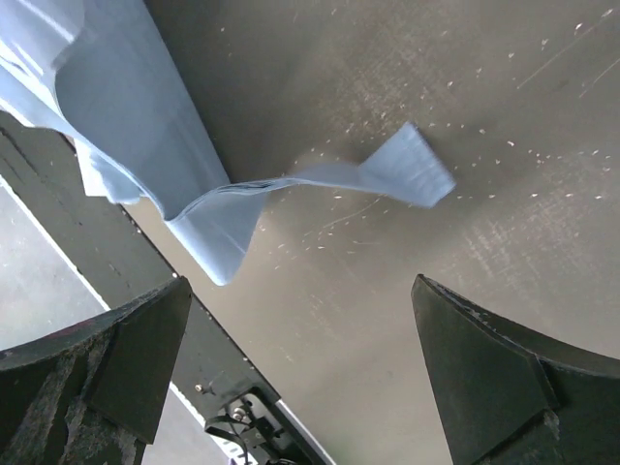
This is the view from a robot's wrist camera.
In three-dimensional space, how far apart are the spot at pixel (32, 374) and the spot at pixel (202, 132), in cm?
23.3 cm
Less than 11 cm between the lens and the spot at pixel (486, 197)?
No
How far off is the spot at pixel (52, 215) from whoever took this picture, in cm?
39.7 cm
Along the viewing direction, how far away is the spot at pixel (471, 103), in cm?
20.1 cm
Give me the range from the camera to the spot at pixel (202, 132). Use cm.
27.4 cm
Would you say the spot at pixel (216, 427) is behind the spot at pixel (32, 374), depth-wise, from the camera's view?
Yes
